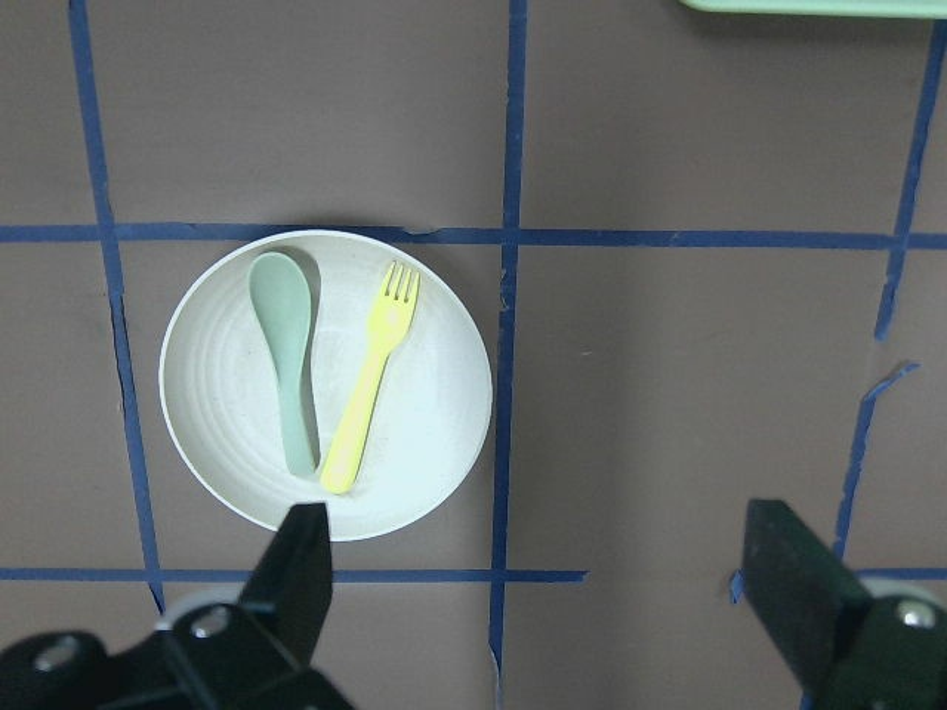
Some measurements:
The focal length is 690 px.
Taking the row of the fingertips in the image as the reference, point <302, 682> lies below it.
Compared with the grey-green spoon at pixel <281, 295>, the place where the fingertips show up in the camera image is lower.
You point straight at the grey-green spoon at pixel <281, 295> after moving 14.1 centimetres left and 1.9 centimetres up.
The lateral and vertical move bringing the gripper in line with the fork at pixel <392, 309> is 7.4 centimetres left and 1.0 centimetres up.
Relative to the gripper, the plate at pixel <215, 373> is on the left.
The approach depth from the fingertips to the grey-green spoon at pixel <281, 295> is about 26.6 centimetres.
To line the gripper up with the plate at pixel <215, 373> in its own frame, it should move 19.0 centimetres left and 3.2 centimetres down.
